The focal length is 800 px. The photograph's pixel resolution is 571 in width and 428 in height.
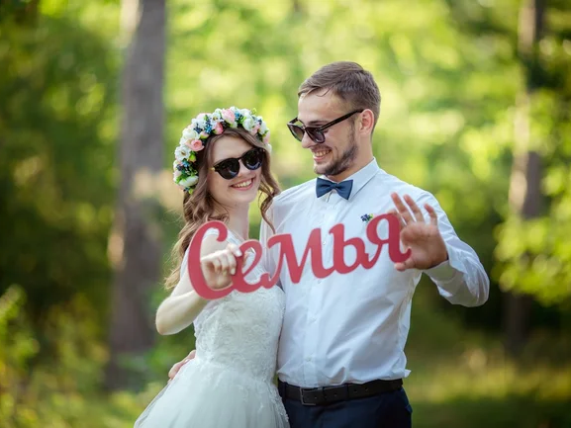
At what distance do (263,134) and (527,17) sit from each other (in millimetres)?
9007

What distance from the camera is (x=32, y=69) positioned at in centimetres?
1171

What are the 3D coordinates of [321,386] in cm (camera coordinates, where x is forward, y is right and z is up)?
(322, 14, -70)

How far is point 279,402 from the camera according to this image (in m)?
3.37

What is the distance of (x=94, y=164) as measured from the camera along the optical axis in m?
12.5

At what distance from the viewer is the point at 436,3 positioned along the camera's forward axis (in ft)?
41.8

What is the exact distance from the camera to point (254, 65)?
1214 cm

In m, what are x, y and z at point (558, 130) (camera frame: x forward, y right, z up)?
(7.77, 2.67, 0.81)

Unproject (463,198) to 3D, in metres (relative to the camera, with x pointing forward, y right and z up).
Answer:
(15.24, 3.42, 0.30)

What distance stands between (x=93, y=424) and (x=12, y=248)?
536 cm

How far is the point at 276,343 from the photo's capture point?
3.39 meters

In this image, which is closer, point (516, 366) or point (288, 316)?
point (288, 316)

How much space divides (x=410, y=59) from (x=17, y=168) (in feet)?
20.7

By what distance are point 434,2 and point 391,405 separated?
1058cm

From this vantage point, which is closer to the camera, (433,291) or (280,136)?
(280,136)

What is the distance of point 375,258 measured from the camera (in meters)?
3.01

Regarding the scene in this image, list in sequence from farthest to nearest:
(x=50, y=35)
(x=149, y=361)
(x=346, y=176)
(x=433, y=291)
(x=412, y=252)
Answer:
(x=433, y=291) → (x=50, y=35) → (x=149, y=361) → (x=346, y=176) → (x=412, y=252)

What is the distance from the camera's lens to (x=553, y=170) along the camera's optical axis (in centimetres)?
841

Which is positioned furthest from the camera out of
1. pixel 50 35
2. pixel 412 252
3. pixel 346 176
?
pixel 50 35

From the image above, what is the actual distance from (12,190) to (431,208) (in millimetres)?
10047

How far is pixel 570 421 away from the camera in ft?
20.3

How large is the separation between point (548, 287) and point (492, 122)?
5.24m

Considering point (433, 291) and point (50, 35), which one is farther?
point (433, 291)
